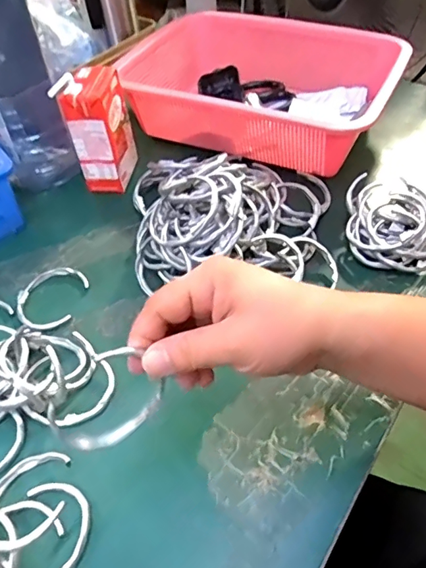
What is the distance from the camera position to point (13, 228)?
0.476 metres

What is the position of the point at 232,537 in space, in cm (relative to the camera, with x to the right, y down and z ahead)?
(1.2, 15.4, 29.0)

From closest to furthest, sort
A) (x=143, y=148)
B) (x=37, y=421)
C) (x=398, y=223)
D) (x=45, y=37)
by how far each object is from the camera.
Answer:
(x=37, y=421), (x=398, y=223), (x=143, y=148), (x=45, y=37)

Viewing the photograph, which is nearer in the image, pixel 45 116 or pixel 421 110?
pixel 45 116

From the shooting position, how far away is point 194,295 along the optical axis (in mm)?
258

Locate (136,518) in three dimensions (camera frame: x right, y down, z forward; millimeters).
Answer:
(-48, 148, 302)

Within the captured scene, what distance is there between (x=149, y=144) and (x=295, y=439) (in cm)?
39.4

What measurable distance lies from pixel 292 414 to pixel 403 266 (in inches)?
6.79

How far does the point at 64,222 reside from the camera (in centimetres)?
49.4

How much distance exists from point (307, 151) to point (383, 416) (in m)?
0.281

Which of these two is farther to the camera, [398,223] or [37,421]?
[398,223]

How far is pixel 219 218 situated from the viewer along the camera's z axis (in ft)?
1.298

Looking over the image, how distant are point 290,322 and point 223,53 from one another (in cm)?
51.1

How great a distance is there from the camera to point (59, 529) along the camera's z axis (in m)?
0.293

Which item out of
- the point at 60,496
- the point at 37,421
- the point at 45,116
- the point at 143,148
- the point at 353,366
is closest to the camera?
the point at 353,366

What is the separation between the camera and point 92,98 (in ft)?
1.468

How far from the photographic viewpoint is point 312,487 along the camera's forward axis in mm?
302

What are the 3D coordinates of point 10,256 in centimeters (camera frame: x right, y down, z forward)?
(-19.3, -2.6, 46.6)

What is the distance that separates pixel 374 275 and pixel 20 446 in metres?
0.313

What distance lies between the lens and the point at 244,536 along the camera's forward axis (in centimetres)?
28.8

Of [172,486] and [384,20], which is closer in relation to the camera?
[172,486]

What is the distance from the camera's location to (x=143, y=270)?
0.430 metres

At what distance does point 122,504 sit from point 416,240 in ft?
1.038
